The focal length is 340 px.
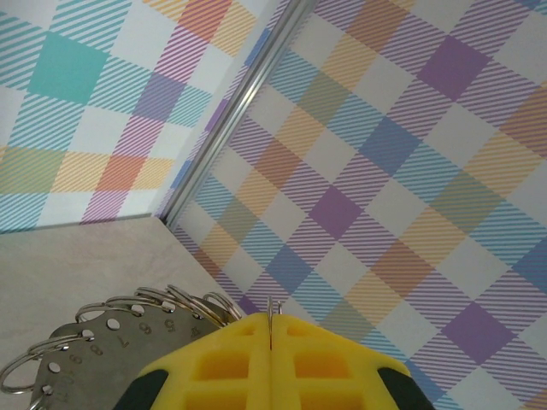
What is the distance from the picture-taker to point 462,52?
0.602 meters

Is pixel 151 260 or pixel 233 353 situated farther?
pixel 151 260

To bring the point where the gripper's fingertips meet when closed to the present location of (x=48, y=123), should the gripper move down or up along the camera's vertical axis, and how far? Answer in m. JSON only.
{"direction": "up", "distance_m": 0.158}

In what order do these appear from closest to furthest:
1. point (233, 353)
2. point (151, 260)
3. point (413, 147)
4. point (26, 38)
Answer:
point (233, 353) → point (26, 38) → point (413, 147) → point (151, 260)

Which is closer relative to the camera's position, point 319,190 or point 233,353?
point 233,353

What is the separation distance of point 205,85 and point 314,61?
241 millimetres

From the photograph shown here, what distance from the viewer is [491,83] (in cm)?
58.7

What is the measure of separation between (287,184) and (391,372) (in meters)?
0.717

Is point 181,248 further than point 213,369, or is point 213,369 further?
point 181,248

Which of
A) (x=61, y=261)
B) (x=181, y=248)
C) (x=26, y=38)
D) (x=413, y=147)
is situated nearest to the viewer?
(x=26, y=38)

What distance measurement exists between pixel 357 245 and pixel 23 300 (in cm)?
59.5

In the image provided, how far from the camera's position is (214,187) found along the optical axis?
86.3 cm

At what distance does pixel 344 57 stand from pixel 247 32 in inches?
8.09

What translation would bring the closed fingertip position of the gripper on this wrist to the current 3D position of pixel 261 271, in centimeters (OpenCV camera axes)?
(-1.7, 12.3, 72.5)

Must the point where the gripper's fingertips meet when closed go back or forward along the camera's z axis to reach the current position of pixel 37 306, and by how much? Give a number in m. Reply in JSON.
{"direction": "forward", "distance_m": 0.395}

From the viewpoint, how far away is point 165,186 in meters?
0.833

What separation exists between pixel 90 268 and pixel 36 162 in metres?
0.202

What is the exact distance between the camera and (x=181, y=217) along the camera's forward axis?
0.914 metres

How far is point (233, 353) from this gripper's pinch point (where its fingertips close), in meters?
0.024

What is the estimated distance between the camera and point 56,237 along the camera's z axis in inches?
24.13

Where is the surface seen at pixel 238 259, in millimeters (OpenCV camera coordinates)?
(-77, 134, 846)

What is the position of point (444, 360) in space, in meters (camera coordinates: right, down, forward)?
(0.344, 0.304, 0.653)

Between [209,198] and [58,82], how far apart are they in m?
0.456

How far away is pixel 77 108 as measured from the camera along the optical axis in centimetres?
51.4

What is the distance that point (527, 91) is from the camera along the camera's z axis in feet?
1.853

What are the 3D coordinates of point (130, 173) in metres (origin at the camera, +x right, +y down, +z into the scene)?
(-0.290, -0.068, 0.703)

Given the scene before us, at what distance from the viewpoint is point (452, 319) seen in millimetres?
641
